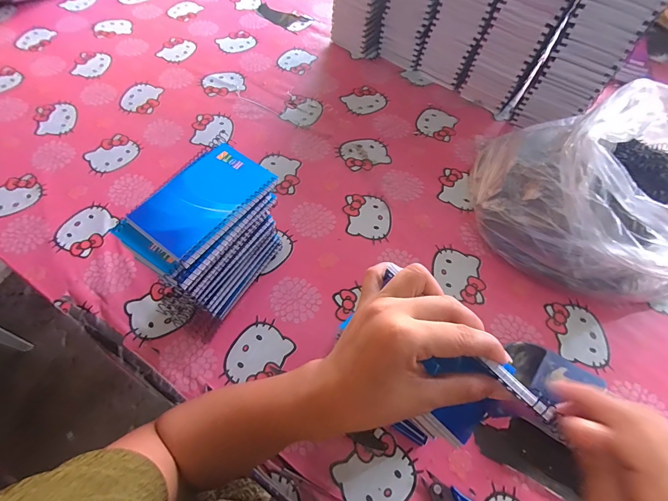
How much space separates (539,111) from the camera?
593mm

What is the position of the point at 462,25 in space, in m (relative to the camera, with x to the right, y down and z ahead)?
(0.222, -0.389, 0.592)

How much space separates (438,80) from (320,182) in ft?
1.158

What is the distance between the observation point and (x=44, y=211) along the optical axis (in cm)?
50.4

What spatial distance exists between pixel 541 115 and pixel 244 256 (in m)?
0.558

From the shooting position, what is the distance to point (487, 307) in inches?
18.17

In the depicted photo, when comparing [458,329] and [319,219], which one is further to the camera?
[319,219]

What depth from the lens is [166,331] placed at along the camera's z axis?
42.2 centimetres

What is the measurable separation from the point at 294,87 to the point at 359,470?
0.637 meters

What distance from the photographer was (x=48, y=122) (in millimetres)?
588

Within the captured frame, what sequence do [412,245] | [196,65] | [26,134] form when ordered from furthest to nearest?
[196,65] > [26,134] > [412,245]

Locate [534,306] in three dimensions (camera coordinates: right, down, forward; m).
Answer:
(0.271, 0.075, 0.467)

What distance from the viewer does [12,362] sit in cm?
134.3

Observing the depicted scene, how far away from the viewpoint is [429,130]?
620 millimetres

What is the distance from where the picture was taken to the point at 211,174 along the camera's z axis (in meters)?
0.353

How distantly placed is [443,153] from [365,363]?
490mm

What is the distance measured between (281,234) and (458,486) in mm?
368

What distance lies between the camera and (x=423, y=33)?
638 millimetres

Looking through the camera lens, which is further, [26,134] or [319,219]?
[26,134]

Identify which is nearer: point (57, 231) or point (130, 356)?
point (130, 356)

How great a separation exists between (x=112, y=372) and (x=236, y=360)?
149.6cm

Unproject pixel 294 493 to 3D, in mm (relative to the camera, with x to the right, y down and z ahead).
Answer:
(-40, 248, 346)

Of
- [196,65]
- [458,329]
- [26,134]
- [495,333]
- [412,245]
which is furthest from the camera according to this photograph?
[196,65]
